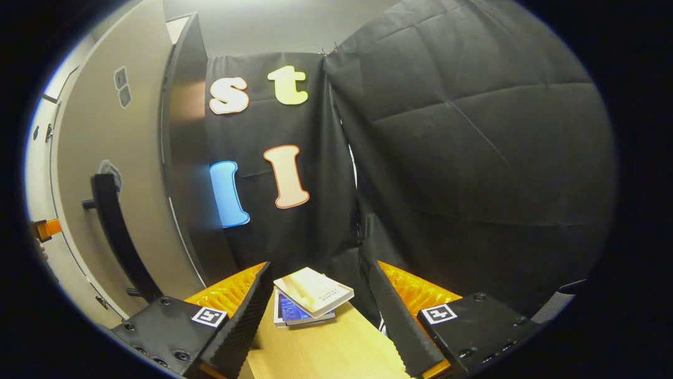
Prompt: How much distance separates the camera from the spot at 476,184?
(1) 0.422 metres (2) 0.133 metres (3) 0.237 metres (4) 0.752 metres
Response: 1

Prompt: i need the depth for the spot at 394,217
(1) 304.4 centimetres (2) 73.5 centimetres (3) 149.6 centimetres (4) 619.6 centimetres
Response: 2

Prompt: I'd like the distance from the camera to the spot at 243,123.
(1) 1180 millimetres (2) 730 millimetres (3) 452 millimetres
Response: 2

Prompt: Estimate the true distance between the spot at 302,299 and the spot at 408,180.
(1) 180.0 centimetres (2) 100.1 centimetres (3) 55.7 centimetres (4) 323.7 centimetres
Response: 3

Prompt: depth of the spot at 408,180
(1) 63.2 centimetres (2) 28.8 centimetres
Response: 1

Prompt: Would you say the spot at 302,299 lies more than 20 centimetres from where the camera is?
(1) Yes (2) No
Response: 1

